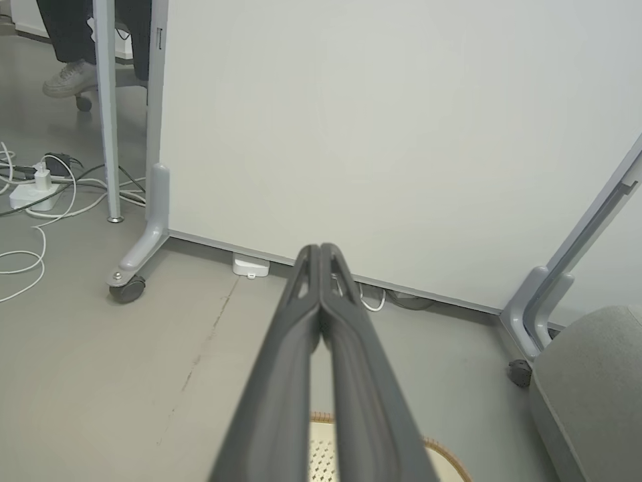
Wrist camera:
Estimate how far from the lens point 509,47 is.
56.3 cm
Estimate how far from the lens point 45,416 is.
49.0 cm
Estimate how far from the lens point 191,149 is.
70.3 cm
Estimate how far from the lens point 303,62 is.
60.1 cm
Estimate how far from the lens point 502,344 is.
89.0 cm
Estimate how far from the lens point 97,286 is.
71.1 cm
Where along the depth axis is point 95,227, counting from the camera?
86.3 cm
